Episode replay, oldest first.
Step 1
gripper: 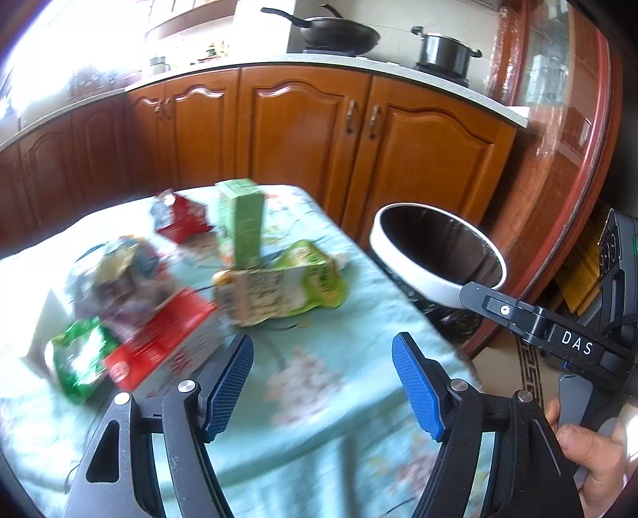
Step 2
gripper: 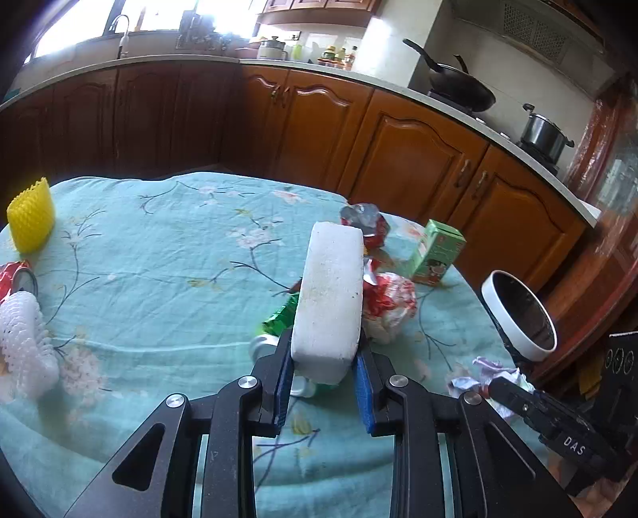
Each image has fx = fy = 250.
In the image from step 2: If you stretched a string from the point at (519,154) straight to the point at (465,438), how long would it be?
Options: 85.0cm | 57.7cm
85.0cm

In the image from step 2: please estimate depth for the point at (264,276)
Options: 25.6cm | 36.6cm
25.6cm

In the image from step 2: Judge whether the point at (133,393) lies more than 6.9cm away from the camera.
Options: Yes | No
Yes

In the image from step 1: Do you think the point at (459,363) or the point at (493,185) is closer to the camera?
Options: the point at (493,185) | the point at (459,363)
the point at (459,363)

